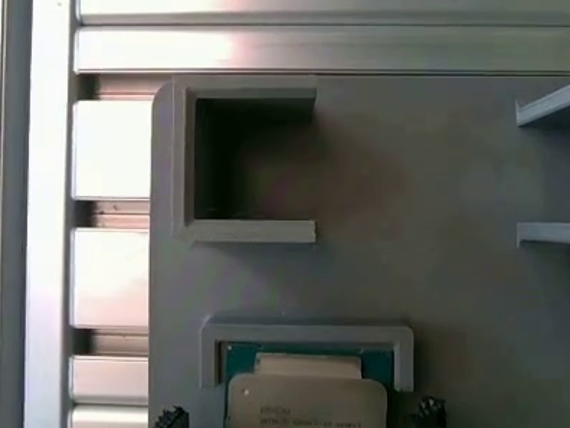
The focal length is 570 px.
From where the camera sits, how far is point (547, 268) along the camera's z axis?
0.168 metres

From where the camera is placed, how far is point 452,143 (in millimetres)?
168

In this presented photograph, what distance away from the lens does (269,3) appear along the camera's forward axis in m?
0.175

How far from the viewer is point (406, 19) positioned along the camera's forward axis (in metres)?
0.175

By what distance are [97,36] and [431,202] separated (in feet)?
0.377

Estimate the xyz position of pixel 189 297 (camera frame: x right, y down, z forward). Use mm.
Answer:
(-28, 25, 169)

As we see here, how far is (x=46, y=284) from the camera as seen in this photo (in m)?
0.176

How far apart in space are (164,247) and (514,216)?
0.103m

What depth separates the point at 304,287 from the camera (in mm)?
169

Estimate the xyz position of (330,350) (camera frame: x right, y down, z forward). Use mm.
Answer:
(12, 37, 158)

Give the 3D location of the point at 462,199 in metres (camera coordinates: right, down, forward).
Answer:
(0.052, -0.004, 0.168)

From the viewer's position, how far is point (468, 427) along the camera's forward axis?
0.169 meters

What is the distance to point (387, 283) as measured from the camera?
16.9 cm

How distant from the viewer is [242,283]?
0.169m

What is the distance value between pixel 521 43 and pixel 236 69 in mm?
87

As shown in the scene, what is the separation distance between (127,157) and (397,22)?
0.093m

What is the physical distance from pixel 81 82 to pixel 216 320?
3.41 inches

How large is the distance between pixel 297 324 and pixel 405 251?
0.039 metres
